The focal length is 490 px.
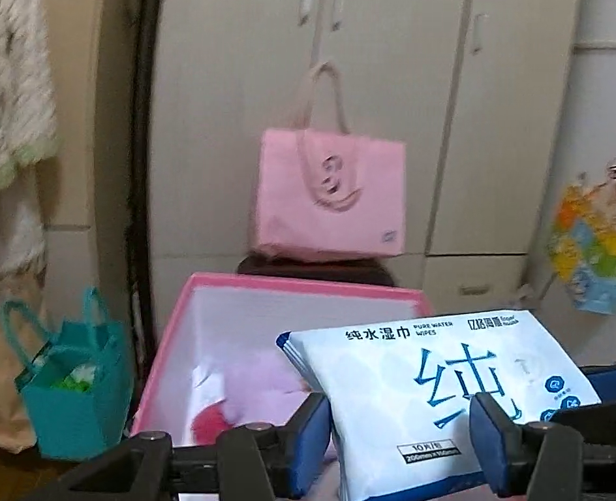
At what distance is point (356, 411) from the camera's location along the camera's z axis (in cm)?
15.5

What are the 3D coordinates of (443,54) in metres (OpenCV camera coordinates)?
(0.306, -0.476, 1.075)

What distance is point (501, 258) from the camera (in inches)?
52.24

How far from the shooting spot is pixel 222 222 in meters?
1.119

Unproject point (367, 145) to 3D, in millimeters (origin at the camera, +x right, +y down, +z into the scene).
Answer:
(125, -229, 1045)

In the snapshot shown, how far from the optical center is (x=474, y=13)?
1.046 metres

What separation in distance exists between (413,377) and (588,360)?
112.3 centimetres

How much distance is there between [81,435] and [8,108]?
68.3cm

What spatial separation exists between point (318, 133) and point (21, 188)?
2.344ft

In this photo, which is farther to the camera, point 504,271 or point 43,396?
point 504,271

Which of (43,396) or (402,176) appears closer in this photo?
(43,396)

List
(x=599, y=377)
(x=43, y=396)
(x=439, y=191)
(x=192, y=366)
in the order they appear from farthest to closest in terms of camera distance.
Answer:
(x=439, y=191) > (x=43, y=396) > (x=192, y=366) > (x=599, y=377)

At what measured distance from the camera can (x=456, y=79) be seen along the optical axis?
3.620 feet

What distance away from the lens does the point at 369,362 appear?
172mm

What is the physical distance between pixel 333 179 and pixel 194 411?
0.708 m

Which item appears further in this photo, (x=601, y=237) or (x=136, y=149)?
(x=136, y=149)

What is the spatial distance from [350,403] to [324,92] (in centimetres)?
98.6

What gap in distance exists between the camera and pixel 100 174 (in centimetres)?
117.3

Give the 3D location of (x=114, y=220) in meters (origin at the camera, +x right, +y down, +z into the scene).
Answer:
(-0.538, -0.089, 1.277)

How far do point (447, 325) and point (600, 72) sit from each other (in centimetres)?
121.7

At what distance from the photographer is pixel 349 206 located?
1029 mm

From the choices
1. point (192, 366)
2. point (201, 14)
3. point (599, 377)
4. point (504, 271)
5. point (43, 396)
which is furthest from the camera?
point (504, 271)

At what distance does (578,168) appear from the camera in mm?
1147
